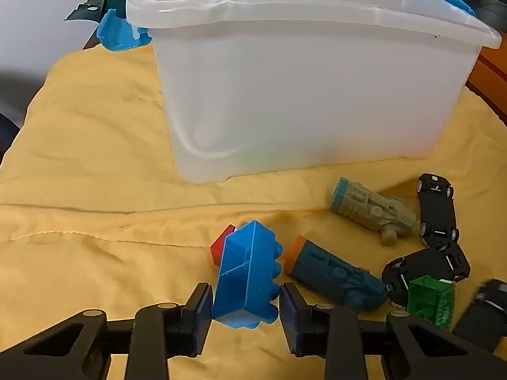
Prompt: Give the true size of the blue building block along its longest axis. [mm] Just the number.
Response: 50

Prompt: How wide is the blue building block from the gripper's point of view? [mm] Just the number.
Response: 26

